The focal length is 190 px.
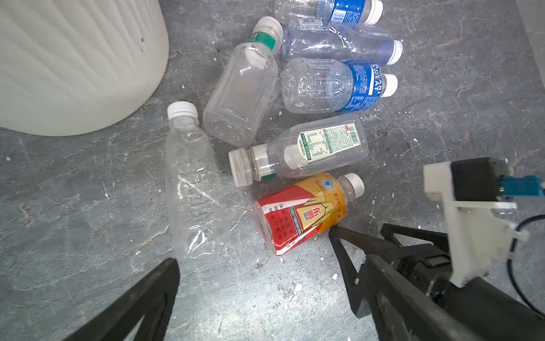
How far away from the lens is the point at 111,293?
0.198m

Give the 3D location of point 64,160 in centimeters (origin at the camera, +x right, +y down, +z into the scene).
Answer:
(-22.7, 0.0, 20.8)

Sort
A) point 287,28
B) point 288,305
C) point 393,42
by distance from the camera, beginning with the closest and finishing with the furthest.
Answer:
point 288,305
point 287,28
point 393,42

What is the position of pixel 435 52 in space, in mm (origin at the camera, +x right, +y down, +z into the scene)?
(314, -196, 366)

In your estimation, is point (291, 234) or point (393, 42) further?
point (393, 42)

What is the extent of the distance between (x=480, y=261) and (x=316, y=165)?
147mm

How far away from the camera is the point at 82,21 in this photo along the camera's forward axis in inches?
4.94

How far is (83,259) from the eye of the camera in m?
0.198

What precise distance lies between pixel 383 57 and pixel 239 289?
35.3cm

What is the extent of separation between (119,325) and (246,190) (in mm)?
185

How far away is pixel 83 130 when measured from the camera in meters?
0.208

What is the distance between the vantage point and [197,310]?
0.212 meters

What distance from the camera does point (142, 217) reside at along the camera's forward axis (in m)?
0.215

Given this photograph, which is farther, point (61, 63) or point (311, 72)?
point (311, 72)

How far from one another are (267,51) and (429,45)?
0.352m

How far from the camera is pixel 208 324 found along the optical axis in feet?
0.694

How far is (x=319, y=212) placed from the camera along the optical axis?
8.05 inches

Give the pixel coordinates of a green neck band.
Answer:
[263,40]

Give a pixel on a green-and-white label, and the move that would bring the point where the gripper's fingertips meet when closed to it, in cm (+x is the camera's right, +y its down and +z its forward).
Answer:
[303, 149], offset (3.4, -6.4, 11.3)
